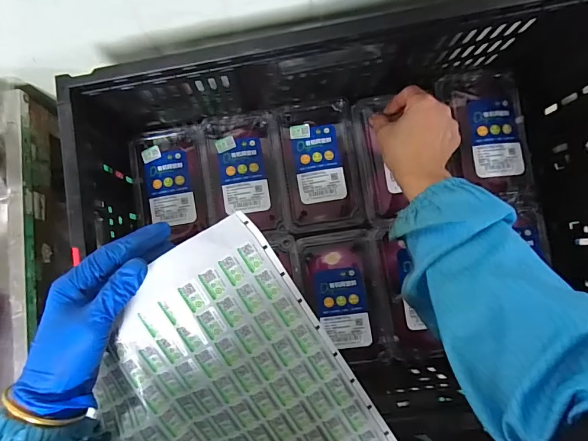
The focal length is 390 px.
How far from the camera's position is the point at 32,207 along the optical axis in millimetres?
490

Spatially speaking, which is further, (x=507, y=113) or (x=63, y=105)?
(x=507, y=113)

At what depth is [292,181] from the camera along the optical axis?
0.521m

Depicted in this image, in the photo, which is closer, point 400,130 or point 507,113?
point 400,130

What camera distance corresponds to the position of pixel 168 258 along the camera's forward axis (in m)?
0.315

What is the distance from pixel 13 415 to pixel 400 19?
479 mm

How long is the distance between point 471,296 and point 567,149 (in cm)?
31.8

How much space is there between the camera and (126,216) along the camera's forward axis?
0.491 m

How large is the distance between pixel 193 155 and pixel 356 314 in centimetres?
30.0

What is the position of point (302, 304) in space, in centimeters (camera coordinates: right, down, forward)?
(0.6, 7.4, 34.9)

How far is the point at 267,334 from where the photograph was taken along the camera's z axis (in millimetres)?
335

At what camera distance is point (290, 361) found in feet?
1.124

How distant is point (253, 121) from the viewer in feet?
1.787

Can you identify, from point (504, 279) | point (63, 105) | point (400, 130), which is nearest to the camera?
point (504, 279)

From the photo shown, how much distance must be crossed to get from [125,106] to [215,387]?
385 mm

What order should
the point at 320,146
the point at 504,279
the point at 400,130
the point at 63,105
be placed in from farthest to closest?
the point at 320,146
the point at 400,130
the point at 63,105
the point at 504,279

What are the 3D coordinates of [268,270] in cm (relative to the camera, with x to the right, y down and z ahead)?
(-2.4, 4.4, 34.2)

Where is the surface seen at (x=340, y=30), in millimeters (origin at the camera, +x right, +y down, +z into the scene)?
(45, -193, 405)

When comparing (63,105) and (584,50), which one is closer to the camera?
(63,105)

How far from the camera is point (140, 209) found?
20.71 inches

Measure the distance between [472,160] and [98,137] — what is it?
0.461 meters

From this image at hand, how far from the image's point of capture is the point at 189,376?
327 millimetres

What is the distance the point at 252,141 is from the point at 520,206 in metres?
0.353
